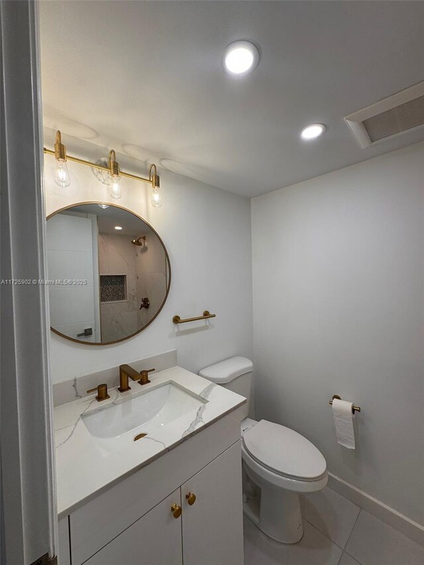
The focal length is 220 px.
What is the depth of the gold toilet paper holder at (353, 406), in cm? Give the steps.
Edges: (330, 399), (360, 411)
Real size ≈ 21.0 cm
Size in the image = √((360 − 330)² + (411 − 399)²) = 32 px
Depth = focal length × real size / size in the image = 220 × 21.0 / 32 = 144.4 cm
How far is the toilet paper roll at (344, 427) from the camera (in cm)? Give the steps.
Edges: (341, 399), (347, 448)
Real size ≈ 32.4 cm
Size in the image = √((347 − 341)² + (448 − 399)²) = 49 px
Depth = focal length × real size / size in the image = 220 × 32.4 / 49 = 145.5 cm
